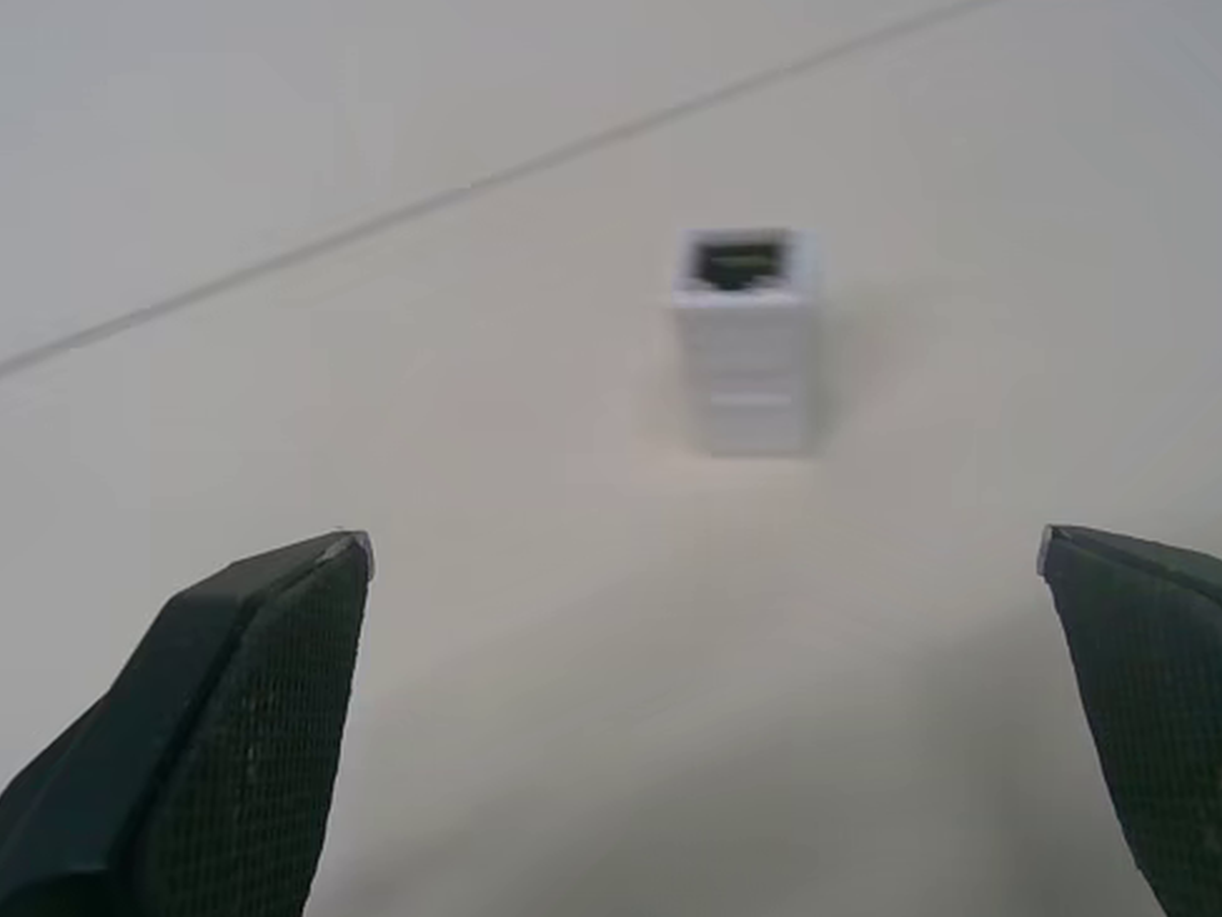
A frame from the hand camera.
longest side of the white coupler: 36 millimetres
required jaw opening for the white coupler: 21 millimetres
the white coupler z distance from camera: 146 millimetres
